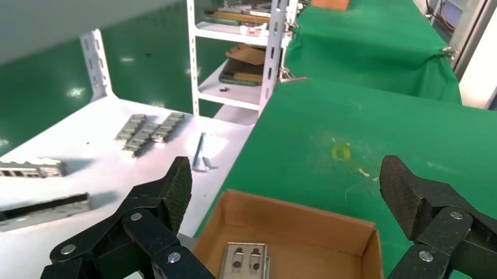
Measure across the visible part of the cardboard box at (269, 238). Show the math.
True span ≈ 19.3 cm
Edges: (202, 232), (380, 250)
Apparent span = √((380 − 202)² + (250 − 232)²) = 179 px
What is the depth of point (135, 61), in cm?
258.3
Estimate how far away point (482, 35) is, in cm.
151.2
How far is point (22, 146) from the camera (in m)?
0.63
